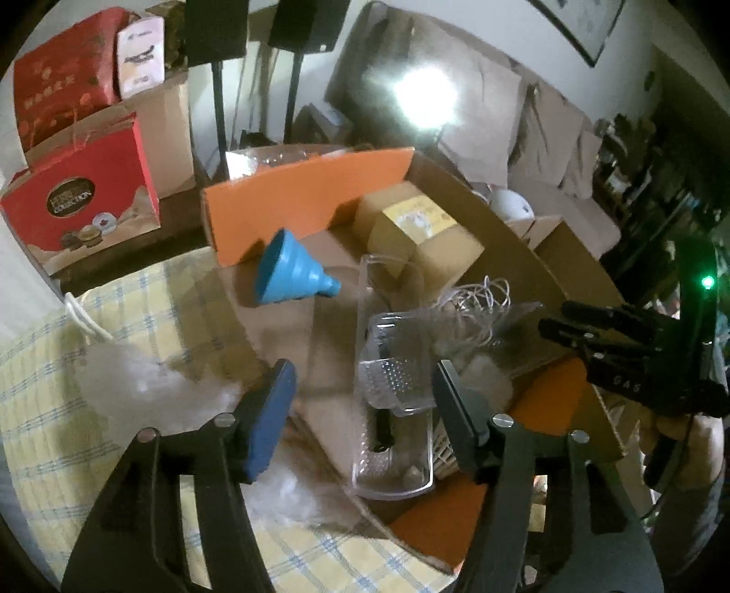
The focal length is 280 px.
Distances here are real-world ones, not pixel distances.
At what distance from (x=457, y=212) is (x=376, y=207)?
0.10 meters

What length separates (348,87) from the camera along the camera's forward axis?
2.523ft

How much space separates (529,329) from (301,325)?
0.22 m

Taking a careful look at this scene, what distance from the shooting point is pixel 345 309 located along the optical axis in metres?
0.26

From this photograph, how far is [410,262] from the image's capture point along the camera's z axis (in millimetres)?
258

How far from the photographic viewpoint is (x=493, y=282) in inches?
11.05

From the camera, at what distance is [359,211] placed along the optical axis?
0.929ft

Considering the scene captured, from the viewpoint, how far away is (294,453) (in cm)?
12.9

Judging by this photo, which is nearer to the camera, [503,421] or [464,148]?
[503,421]

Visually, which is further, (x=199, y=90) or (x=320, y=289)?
(x=199, y=90)

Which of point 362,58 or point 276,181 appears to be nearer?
point 276,181

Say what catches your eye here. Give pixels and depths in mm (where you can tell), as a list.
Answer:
- tan carton (420, 233): 254 mm
- clear plastic container (397, 388)
- orange-flapped cardboard box (310, 192): 250 mm
- checked cloth (69, 388)
- blue funnel (292, 269): 215 mm

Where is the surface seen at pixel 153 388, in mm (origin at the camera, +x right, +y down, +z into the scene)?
(-115, 52, 117)

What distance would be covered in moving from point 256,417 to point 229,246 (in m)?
0.20

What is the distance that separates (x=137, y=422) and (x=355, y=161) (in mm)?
276

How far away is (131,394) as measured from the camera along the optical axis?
0.367 ft

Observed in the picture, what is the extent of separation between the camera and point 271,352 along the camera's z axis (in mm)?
221

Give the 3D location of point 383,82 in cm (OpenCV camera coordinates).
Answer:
(6.2, -64.8, 68.4)
